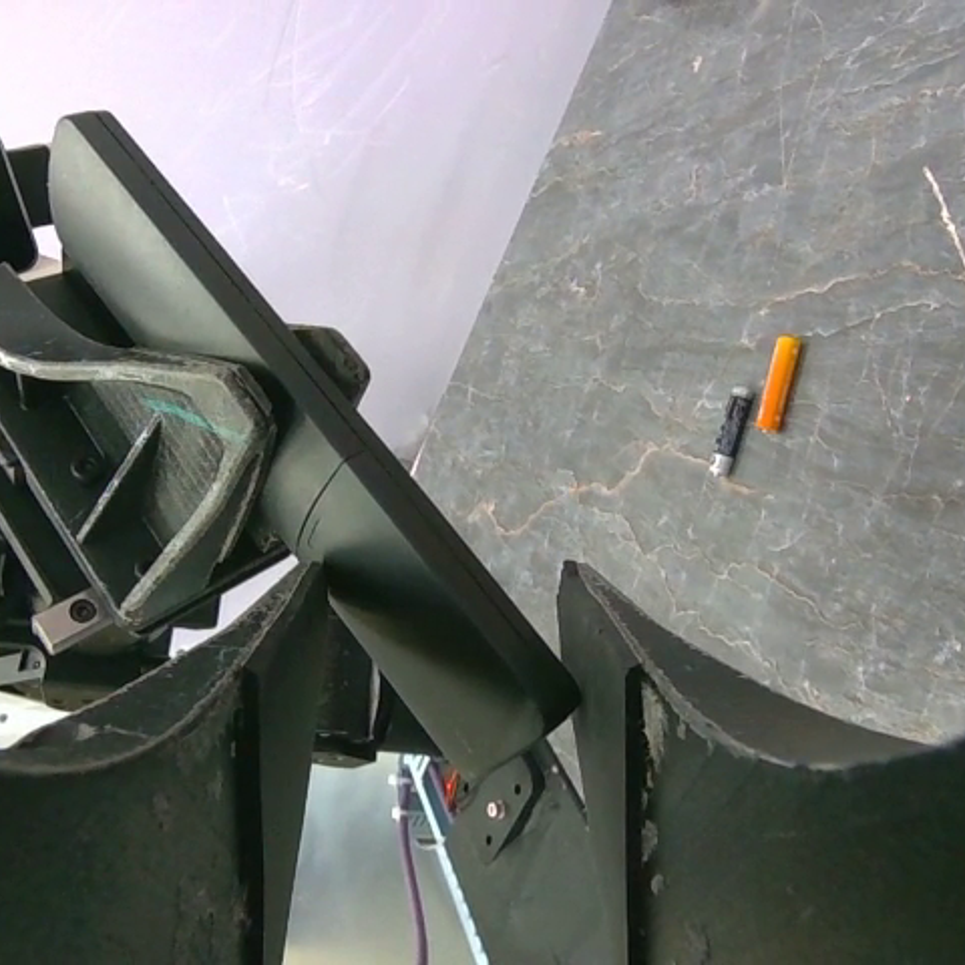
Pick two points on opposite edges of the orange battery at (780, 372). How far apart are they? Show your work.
Physical size ≈ 4.4 cm
Edges: (766, 431), (790, 336)
Size in pixels = √((790 - 766)² + (431 - 336)²) = 98 px
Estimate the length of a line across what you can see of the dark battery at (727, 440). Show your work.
Physical size ≈ 4.4 cm
Edges: (717, 476), (745, 386)
Size in pixels = √((745 - 717)² + (476 - 386)²) = 94 px
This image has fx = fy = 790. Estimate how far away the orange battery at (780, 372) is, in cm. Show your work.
Distance from the camera = focal length × physical size / size in pixels = 790 × 4.4 / 98 = 35.5 cm
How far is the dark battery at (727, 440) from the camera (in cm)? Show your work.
Distance from the camera = focal length × physical size / size in pixels = 790 × 4.4 / 94 = 37.0 cm
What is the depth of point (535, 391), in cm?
54.7
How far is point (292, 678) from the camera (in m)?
0.111
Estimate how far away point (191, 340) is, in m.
0.154
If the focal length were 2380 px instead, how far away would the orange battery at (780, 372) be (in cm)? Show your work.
Distance from the camera = focal length × physical size / size in pixels = 2380 × 4.4 / 98 = 106.9 cm
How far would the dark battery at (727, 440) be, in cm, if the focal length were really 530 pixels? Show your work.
Distance from the camera = focal length × physical size / size in pixels = 530 × 4.4 / 94 = 24.8 cm
